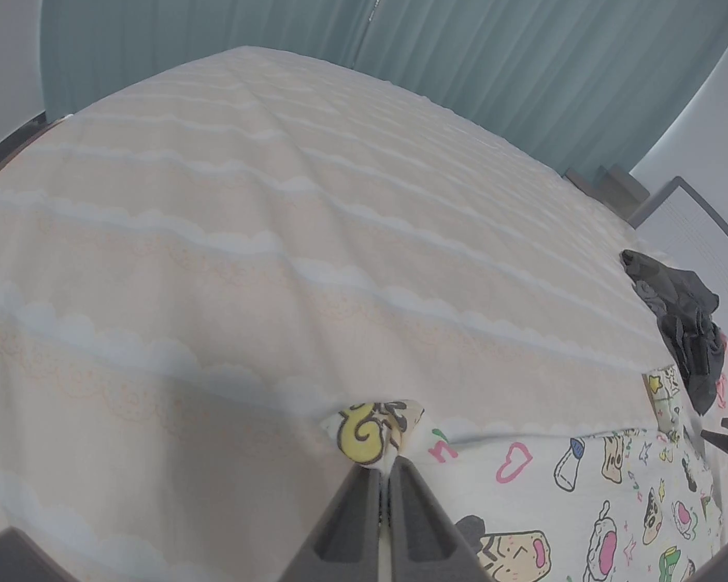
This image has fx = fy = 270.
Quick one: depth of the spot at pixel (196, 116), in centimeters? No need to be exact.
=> About 24cm.
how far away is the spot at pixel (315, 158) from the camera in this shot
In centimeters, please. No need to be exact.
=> About 24cm.
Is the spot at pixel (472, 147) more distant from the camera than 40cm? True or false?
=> True.
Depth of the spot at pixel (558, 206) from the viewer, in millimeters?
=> About 521mm.
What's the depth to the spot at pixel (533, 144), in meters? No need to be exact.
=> About 1.15m.
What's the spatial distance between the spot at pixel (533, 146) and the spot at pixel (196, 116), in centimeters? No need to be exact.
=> About 151cm.
